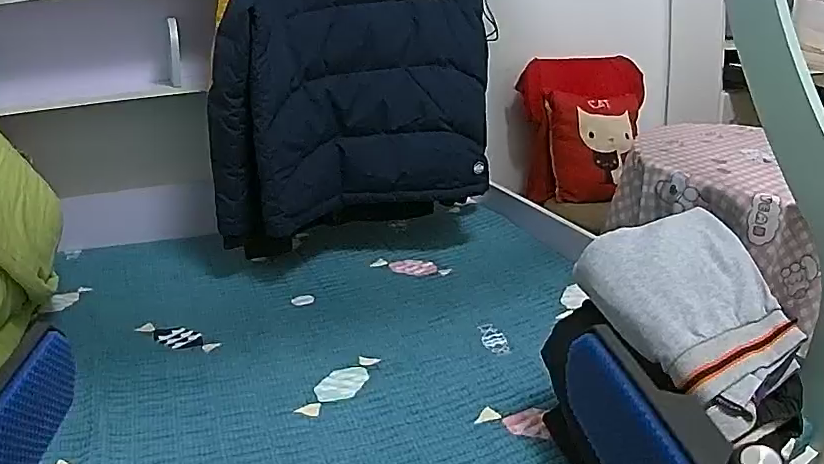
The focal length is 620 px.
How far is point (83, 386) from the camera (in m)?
0.855
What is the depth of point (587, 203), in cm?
148.4
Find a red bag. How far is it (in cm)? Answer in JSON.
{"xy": [586, 78], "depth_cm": 158.5}
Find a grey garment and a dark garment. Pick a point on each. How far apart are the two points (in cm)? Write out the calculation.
Grey garment: pixel (675, 285), depth ≈ 57.2 cm
Dark garment: pixel (353, 55), depth ≈ 112.9 cm
Offset in the image plane ≈ 45.8 cm
Depth offset = 112.9 - 57.2 = 55.7 cm
Distance = √(offset in the image plane² + depth offset²) = √(45.8² + 55.7²) = 72.1 cm
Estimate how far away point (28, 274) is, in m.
0.966
